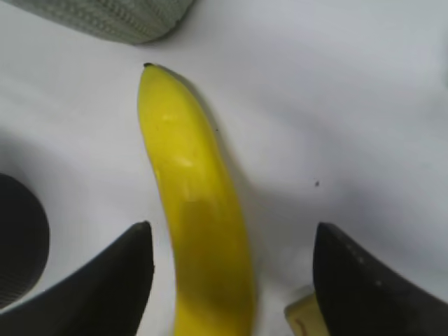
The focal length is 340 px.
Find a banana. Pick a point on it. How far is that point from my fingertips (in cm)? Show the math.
Where the fingertips would meet: pixel (231, 256), depth ≈ 12.0 cm
Banana: pixel (215, 285), depth ≈ 15.1 cm
Forward = object depth - fingertip depth = 15.1 - 12.0 = 3.1 cm
Right of the fingertips ≈ -0.7 cm
Down from the fingertips ≈ 2.2 cm
Total distance = √(forward² + right² + down²) = √(3.1² + (-0.7)² + 2.2²) = 3.9 cm
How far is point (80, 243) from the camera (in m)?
0.191
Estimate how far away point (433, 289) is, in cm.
16.6
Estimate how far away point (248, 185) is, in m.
0.180
